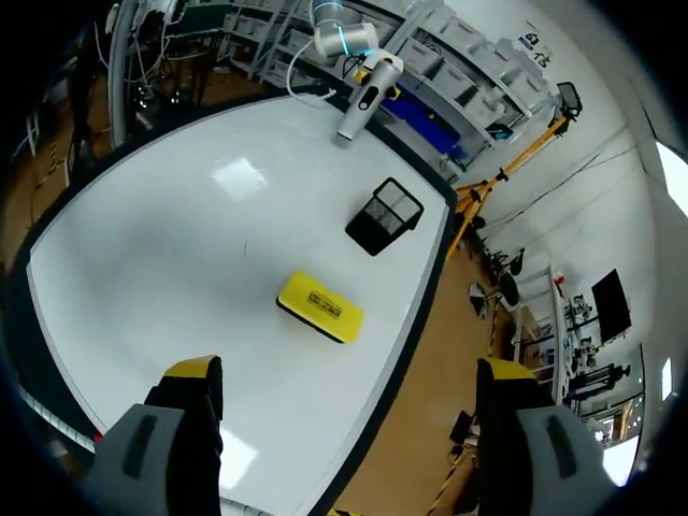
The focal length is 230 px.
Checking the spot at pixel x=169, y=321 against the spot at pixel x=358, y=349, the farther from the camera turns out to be the spot at pixel x=358, y=349.
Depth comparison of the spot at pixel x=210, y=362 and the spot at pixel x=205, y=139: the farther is the spot at pixel x=205, y=139.
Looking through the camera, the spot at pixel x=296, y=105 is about 50.4 centimeters away.
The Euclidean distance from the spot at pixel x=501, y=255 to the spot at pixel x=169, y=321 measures 299.7 centimeters.
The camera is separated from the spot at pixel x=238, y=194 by 31.2 centimeters.
